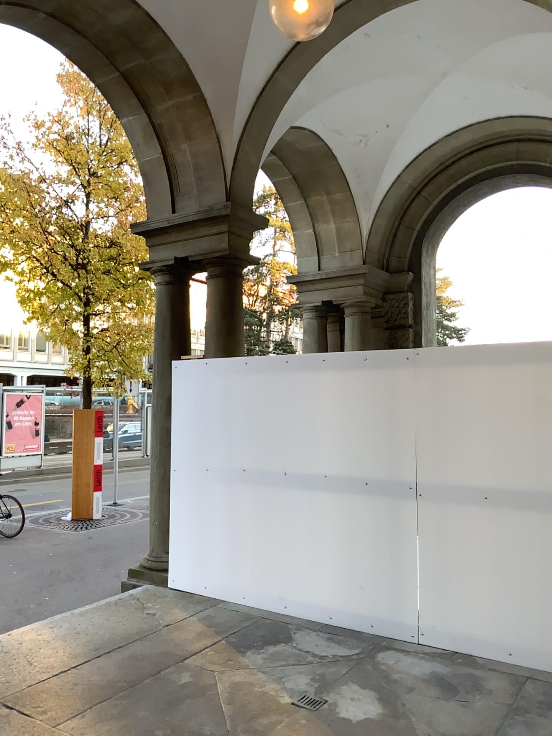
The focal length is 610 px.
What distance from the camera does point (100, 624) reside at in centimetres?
463

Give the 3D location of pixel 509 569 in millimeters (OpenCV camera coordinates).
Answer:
(1539, 1376, 4012)

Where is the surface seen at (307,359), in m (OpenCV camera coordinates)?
(0.27, 0.00, 4.97)

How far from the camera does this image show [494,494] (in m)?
4.11

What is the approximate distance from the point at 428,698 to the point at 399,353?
227cm

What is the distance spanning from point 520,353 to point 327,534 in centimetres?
199

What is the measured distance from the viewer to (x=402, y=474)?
4.48 meters

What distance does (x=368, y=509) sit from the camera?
181 inches

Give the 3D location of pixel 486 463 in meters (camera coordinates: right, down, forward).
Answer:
(1.44, 0.70, 4.16)

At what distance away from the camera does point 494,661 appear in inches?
155

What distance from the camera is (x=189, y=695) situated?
3.47 m

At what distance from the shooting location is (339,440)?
4.79 m

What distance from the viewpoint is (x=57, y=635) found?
4.42 m

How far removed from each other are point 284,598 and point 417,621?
3.57 ft

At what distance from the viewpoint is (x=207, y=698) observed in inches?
135
